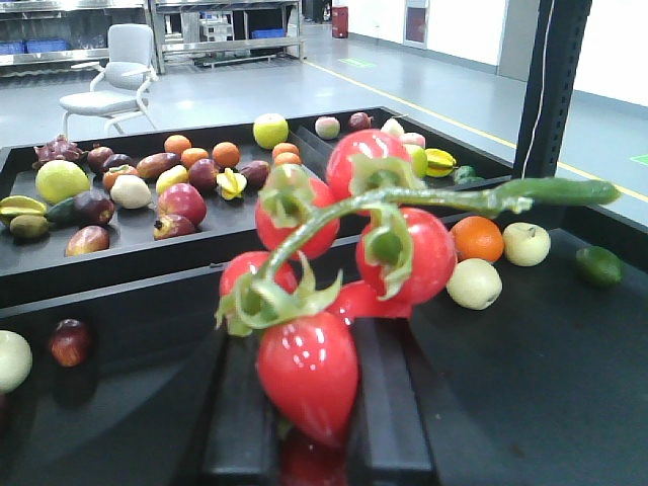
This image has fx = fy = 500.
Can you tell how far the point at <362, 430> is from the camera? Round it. 8 cm
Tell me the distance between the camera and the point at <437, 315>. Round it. 82 cm
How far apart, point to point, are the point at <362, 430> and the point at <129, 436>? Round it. 4 cm
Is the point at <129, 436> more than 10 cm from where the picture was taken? nope
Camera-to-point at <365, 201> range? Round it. 10 cm
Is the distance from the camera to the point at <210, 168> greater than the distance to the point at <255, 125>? nope
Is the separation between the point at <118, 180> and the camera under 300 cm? yep
